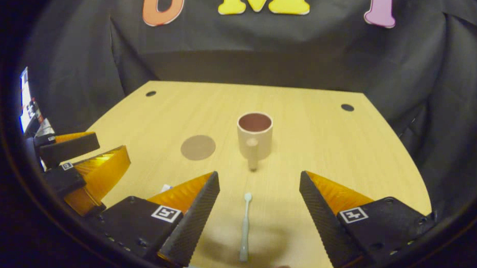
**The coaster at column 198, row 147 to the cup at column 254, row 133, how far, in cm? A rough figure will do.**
Best guess: 18 cm.

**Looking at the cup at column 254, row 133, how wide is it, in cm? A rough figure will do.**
7 cm, roughly.

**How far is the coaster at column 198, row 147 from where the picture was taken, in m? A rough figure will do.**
It's about 0.40 m away.

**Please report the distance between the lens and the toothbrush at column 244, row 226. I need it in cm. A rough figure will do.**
Around 23 cm.

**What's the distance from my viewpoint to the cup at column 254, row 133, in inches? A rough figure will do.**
12 in from the camera.

